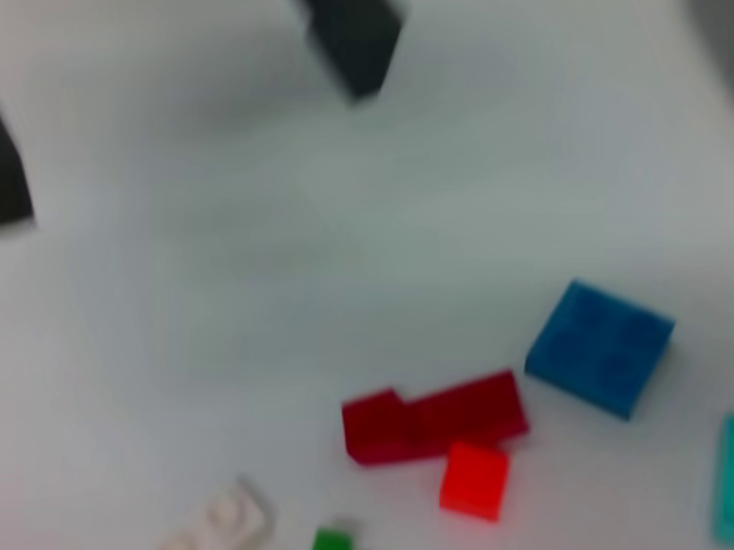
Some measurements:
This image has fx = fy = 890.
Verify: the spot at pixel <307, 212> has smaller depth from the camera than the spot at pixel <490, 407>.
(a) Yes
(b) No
(b) No

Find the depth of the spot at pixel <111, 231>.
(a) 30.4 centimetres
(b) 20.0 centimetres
(a) 30.4 centimetres

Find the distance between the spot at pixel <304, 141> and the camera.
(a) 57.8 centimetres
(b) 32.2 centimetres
(b) 32.2 centimetres

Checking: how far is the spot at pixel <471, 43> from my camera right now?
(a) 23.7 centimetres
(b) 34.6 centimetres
(b) 34.6 centimetres

